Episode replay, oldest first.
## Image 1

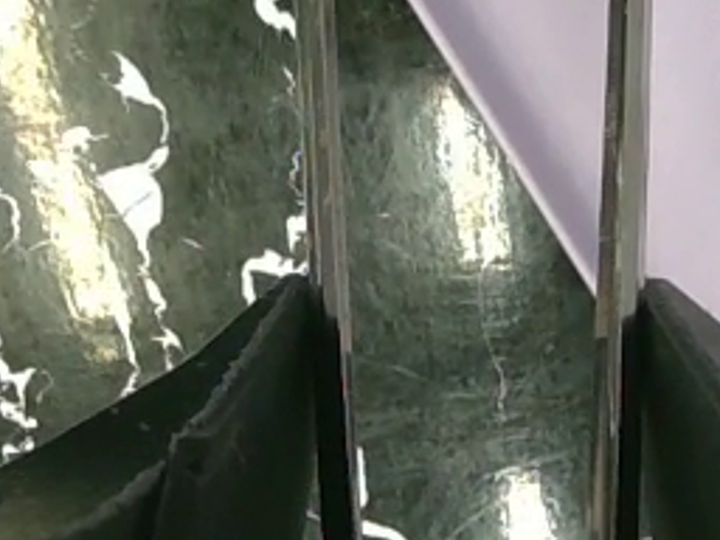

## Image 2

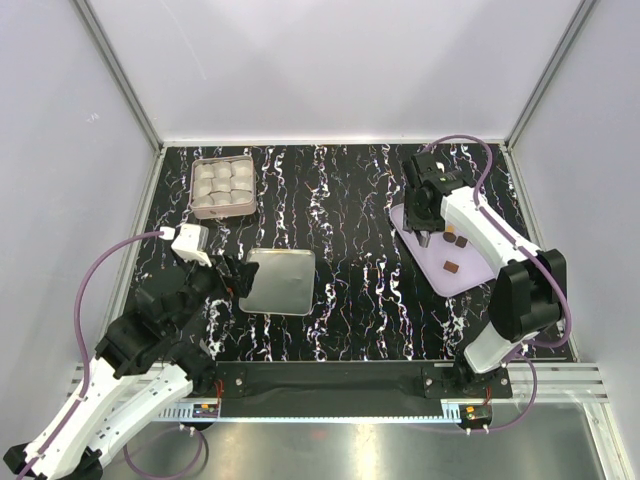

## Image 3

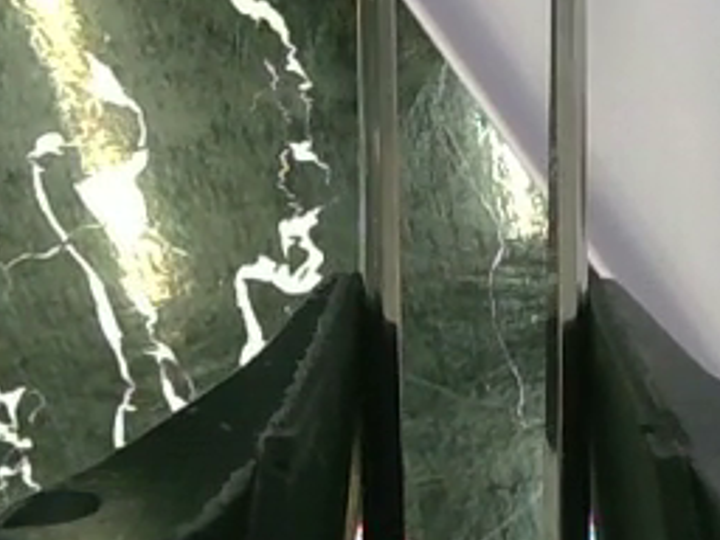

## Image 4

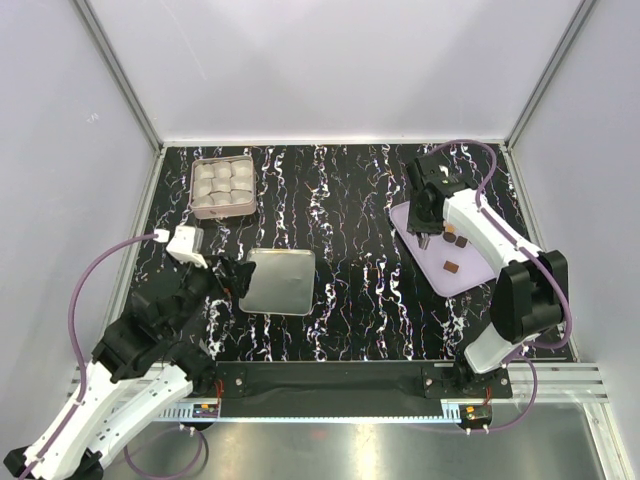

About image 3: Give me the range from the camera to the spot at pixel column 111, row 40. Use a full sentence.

From where the picture was taken, the spot at pixel column 111, row 40 is about 24.0 cm away.

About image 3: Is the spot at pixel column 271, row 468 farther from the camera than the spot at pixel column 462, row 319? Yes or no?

no

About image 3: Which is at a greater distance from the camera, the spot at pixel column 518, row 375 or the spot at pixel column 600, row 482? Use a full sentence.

When the spot at pixel column 518, row 375 and the spot at pixel column 600, row 482 are compared by camera distance, the farther is the spot at pixel column 518, row 375.

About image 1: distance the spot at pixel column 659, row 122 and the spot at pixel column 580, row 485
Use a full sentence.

The vector from the spot at pixel column 659, row 122 to the spot at pixel column 580, row 485 has a length of 11.4 cm.

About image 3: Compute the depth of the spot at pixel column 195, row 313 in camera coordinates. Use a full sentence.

The distance between the lens and the spot at pixel column 195, row 313 is 27.5 cm.

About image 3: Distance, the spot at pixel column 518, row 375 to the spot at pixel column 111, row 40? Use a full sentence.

Between the spot at pixel column 518, row 375 and the spot at pixel column 111, row 40, the distance is 12.7 cm.

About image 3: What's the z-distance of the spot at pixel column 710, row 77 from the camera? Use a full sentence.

The distance between the lens and the spot at pixel column 710, row 77 is 23.2 cm.

